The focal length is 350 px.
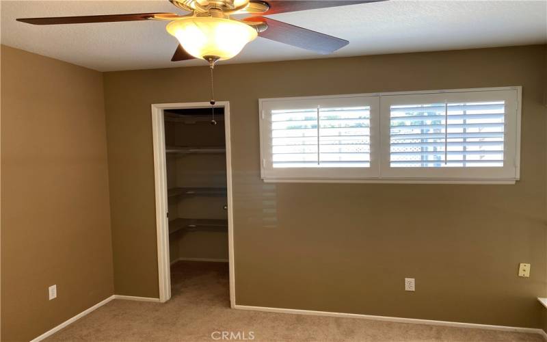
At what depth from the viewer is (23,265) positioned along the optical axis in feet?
9.20

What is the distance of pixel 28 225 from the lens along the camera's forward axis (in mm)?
2838

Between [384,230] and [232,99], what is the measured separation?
185 cm

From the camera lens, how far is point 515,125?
2.84 meters

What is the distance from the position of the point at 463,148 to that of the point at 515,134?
396 millimetres

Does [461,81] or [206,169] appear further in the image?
[206,169]

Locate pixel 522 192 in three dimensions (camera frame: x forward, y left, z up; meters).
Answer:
(2.88, -2.03, -0.18)

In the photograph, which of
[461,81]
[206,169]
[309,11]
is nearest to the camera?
[309,11]

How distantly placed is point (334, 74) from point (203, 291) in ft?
8.72

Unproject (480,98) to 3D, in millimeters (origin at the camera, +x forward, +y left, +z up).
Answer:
(2895, -1689, 595)

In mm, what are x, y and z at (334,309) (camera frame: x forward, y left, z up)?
(3299, -570, -1289)

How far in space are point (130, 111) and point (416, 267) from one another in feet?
10.2

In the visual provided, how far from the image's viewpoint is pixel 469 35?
2539 millimetres

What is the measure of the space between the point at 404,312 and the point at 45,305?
3.10 meters

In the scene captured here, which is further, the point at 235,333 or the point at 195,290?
the point at 195,290

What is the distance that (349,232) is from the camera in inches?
127

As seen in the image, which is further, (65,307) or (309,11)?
(65,307)

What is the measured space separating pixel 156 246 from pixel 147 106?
143 cm

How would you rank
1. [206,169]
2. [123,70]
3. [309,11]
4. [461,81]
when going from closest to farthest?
[309,11]
[461,81]
[123,70]
[206,169]

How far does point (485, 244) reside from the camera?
9.78 feet

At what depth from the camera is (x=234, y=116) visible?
3.38 meters

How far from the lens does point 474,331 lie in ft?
9.77

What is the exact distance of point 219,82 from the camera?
3.38 m
